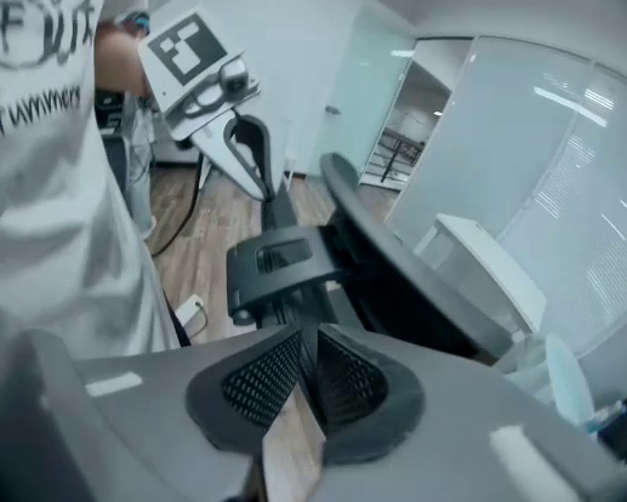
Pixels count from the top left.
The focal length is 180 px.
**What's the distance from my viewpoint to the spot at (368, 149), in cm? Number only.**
253.0

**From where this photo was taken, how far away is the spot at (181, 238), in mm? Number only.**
1282

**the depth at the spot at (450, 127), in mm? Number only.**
1272

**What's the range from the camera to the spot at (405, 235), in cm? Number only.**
192.8

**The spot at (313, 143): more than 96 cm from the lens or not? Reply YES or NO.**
YES.

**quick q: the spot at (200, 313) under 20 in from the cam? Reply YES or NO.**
NO.

